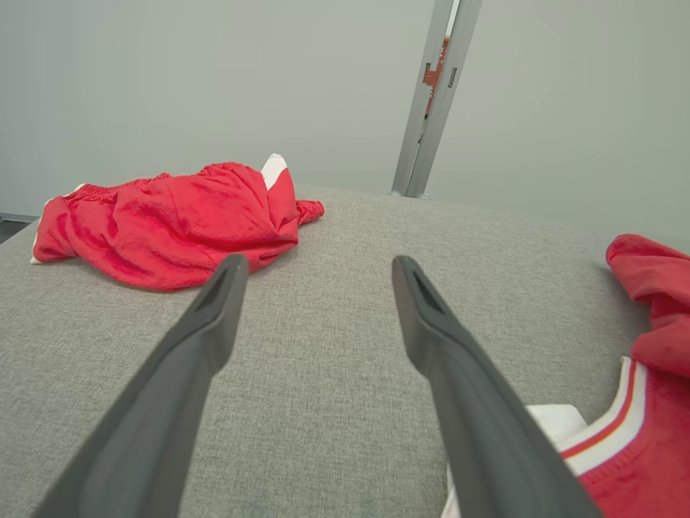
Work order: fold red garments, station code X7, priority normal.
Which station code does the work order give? X7
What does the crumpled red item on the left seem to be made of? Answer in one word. Fabric
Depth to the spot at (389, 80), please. 65.7 centimetres
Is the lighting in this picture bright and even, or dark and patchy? Bright and even
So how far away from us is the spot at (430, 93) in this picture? 67.6 centimetres
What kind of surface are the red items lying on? A grey, fabric-like surface
